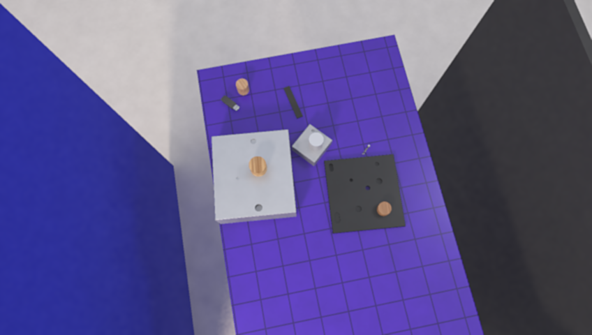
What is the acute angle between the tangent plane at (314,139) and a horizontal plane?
approximately 1°
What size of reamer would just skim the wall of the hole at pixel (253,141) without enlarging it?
approximately 0.012 metres
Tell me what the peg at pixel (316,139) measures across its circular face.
approximately 0.032 metres
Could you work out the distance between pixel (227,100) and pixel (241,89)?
approximately 0.046 metres
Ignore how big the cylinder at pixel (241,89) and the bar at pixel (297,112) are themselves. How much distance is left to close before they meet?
approximately 0.084 metres
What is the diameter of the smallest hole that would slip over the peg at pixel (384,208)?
approximately 0.029 metres
